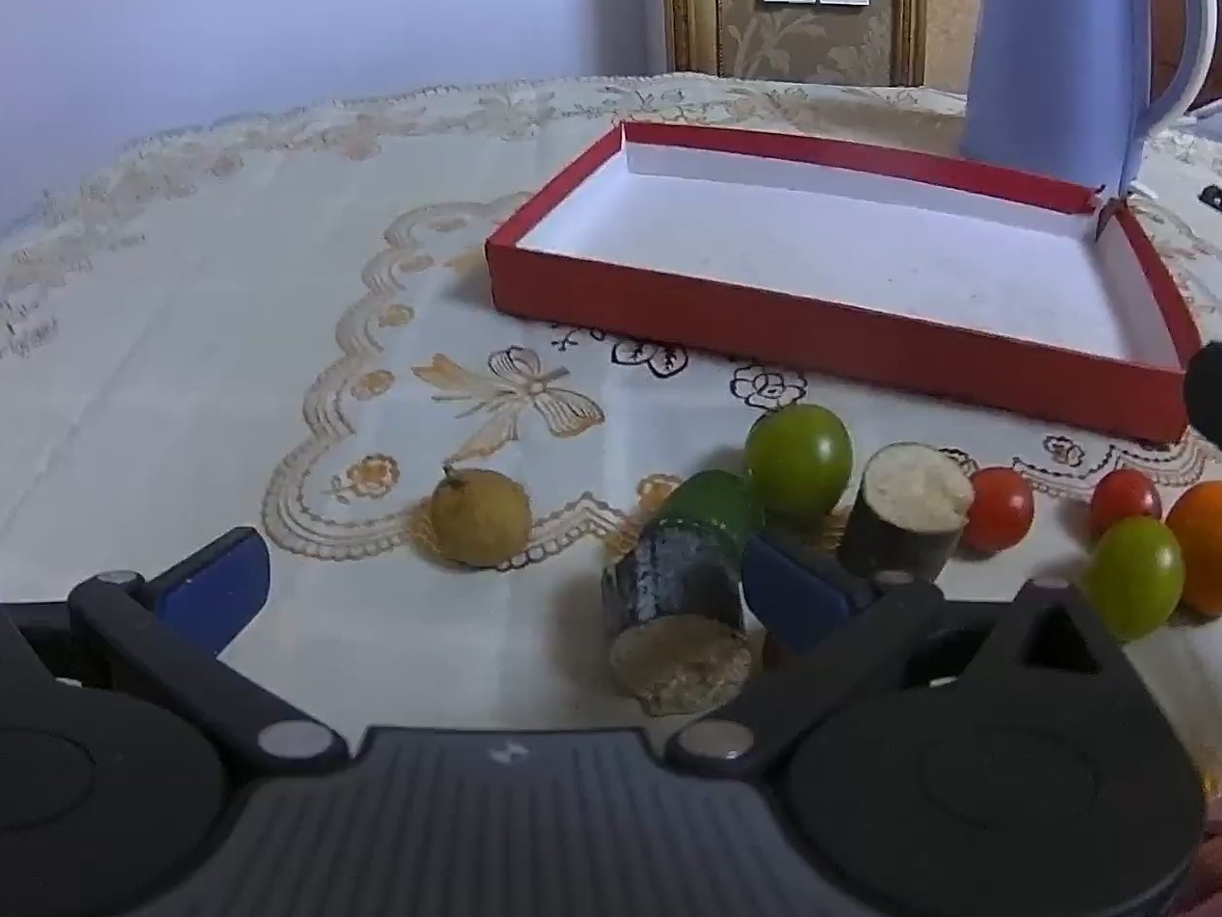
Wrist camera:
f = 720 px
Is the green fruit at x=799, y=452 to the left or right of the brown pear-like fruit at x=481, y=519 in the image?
right
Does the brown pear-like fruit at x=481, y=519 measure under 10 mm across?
nope
